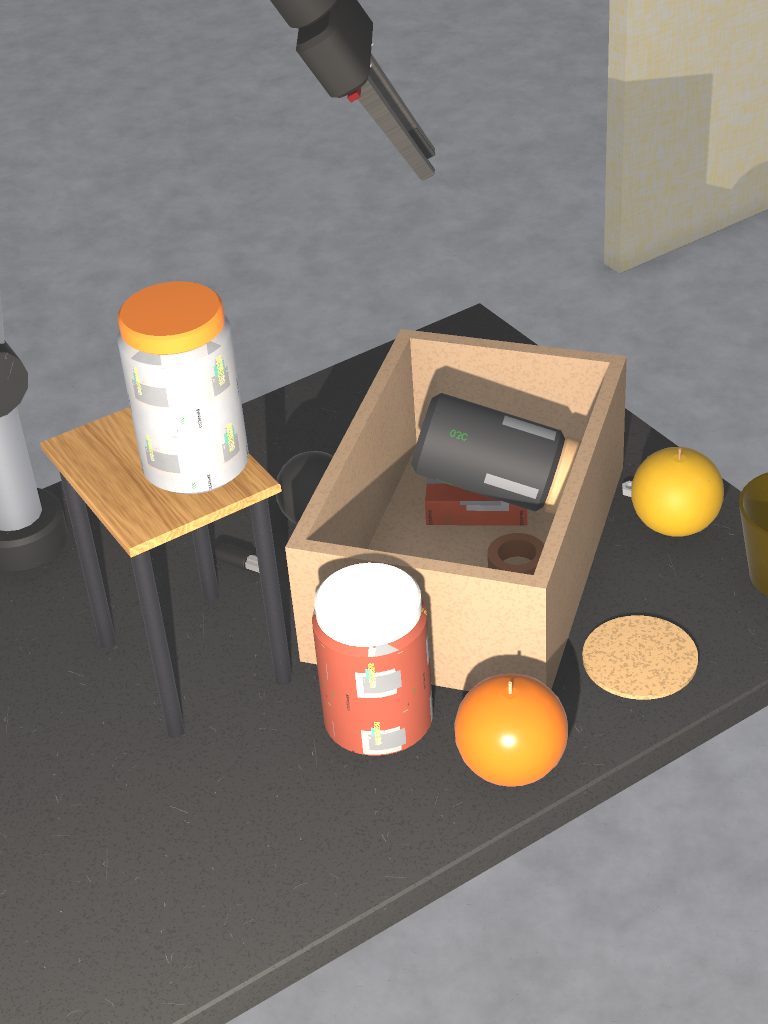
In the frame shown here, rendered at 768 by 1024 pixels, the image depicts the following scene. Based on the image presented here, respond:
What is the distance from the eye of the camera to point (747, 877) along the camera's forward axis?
2.002m

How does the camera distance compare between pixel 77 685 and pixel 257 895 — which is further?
pixel 77 685

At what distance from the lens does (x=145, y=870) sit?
1208 mm

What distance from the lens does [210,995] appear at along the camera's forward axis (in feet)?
3.691

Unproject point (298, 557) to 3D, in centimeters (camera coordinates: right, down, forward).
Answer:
(-6.4, 3.4, 128.7)

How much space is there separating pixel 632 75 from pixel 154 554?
5.352 ft

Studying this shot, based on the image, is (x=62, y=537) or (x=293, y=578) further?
(x=62, y=537)

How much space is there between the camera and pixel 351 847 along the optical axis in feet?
3.979

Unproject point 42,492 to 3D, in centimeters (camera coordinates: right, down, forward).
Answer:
(-29.8, -1.7, 149.2)

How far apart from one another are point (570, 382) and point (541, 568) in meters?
0.271

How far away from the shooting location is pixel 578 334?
2889mm

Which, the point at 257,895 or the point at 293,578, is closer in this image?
the point at 257,895

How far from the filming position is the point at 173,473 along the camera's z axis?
1.192 m

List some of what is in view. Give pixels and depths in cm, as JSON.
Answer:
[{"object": "coaster", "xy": [640, 657], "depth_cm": 133.5}]

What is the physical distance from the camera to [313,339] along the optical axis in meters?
2.928

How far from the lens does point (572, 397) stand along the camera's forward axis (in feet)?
4.847

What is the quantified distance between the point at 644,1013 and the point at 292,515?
774 millimetres

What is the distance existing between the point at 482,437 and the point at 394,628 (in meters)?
0.254
